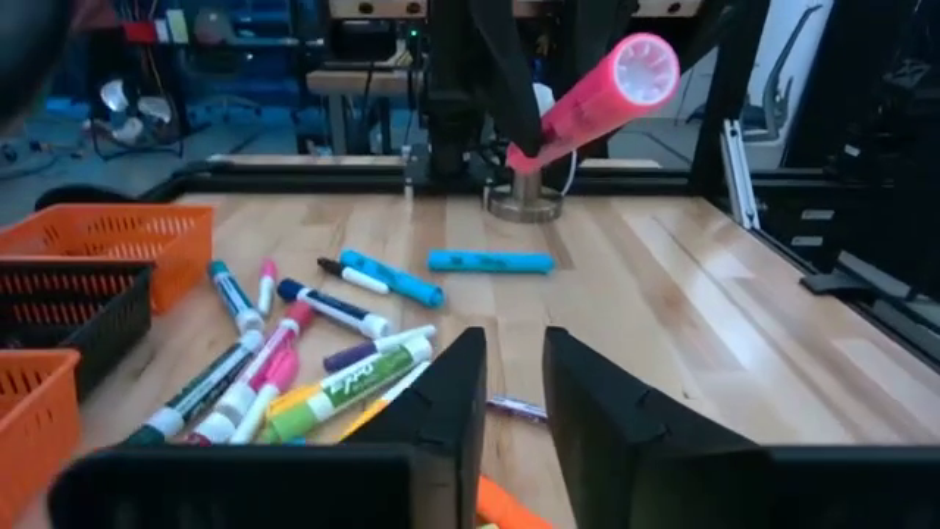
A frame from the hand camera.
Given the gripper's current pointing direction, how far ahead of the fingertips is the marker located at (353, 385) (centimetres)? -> Roughly 16.1 cm ahead of the tips.
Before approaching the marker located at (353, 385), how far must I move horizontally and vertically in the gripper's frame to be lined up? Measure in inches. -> The in-plane displacement from the gripper axis to the marker located at (353, 385) amounts to 3.4 in left and 4.6 in down.
